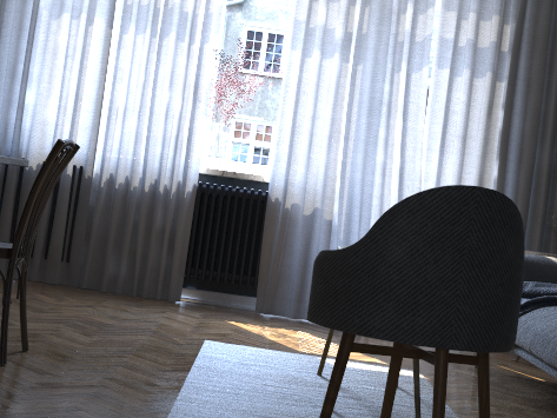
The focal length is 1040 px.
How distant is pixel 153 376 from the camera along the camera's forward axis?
3.85 metres

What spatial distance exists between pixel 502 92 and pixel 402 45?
0.66 meters

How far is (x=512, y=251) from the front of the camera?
300cm

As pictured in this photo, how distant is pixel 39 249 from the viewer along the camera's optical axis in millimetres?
6352

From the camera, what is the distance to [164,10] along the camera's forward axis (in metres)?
6.31

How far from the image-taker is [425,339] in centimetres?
293

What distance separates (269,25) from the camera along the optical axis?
6.74m

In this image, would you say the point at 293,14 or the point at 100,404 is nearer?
the point at 100,404

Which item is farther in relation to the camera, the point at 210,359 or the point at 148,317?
the point at 148,317

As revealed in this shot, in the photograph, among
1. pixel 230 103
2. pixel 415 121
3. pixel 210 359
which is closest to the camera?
pixel 210 359

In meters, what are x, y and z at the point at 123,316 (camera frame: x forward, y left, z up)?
(5.38, 0.80, -0.55)

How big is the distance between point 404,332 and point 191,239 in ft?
11.7

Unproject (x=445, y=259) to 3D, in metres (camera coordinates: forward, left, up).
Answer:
(2.91, -0.46, -0.14)

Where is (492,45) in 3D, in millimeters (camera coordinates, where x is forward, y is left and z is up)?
(6367, -1297, 995)

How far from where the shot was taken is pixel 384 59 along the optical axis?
248 inches

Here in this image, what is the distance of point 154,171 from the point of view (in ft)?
20.9

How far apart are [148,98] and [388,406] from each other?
11.4 feet

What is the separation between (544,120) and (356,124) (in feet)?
3.71

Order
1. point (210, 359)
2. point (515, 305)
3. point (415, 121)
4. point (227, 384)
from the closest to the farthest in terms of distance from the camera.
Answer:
point (515, 305) < point (227, 384) < point (210, 359) < point (415, 121)

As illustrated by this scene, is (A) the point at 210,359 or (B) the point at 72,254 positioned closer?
(A) the point at 210,359

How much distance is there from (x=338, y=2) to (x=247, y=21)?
70 cm

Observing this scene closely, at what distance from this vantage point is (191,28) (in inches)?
248

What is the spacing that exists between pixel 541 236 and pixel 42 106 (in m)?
3.11
